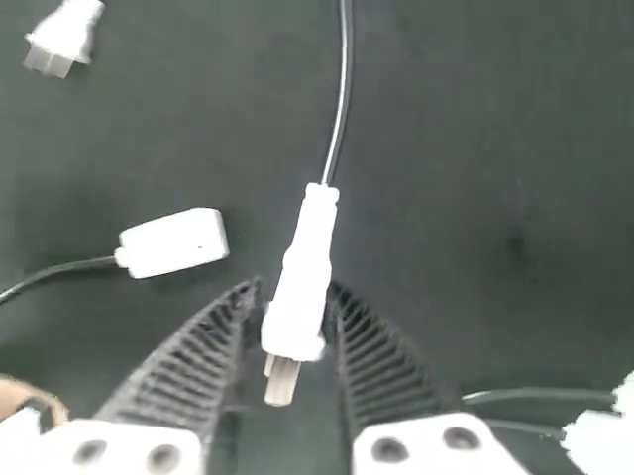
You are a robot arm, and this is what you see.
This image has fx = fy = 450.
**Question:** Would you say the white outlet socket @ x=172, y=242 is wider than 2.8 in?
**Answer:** no

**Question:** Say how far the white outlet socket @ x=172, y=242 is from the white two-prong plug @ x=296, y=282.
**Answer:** I get 5.6 in.

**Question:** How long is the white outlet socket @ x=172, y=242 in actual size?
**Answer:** Around 2.4 in long.

